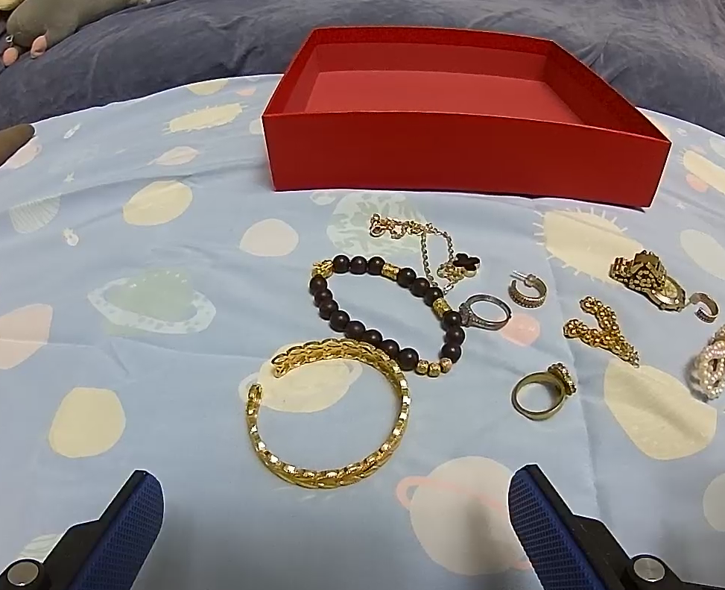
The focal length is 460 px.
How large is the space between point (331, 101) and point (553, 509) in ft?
1.174

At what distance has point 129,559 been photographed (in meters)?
0.084

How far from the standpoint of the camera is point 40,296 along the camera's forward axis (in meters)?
0.207

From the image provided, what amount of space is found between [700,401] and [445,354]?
0.118 meters

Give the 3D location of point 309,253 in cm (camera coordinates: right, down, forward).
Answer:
(-2.5, -2.0, 22.2)

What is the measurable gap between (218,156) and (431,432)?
0.787 feet

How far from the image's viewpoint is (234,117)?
0.352 meters

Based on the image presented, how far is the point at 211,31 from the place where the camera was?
29.99 inches

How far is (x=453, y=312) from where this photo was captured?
0.188 m

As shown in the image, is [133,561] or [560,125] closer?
[133,561]

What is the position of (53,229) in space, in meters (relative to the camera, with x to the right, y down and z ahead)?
(-0.199, -0.049, 0.251)

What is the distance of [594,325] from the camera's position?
0.191 metres

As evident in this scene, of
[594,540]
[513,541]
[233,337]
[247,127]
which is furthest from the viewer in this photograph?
[247,127]

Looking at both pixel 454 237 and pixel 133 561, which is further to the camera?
pixel 454 237

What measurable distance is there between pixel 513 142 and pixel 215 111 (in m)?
0.257

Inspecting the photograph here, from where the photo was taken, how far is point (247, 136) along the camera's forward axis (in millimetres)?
321

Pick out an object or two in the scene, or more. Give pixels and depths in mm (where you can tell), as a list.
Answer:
- bead bracelet (387,316)
- cloth (36,371): 170 mm
- gold ring (542,392)
- red box (455,148): 241 mm
- gold bangle (332,412)

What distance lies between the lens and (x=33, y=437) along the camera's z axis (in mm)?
146
